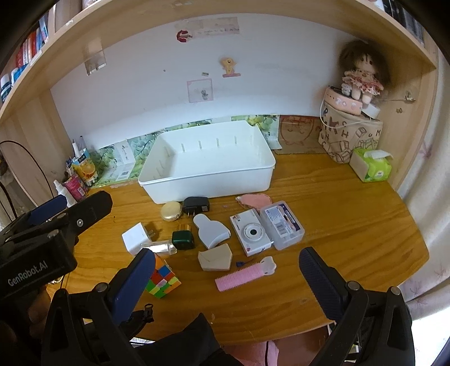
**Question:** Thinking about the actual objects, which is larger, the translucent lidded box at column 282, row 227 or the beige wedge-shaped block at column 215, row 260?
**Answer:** the translucent lidded box

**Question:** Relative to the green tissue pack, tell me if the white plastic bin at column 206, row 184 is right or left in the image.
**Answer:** left

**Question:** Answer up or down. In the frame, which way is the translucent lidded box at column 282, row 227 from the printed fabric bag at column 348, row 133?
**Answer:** down

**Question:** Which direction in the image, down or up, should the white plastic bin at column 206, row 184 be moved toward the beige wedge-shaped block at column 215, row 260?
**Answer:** down

